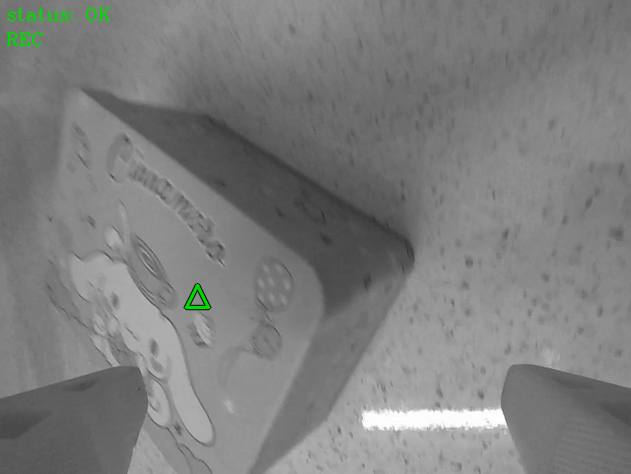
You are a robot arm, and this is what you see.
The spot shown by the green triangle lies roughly 7.1 centimetres from the fingertips.
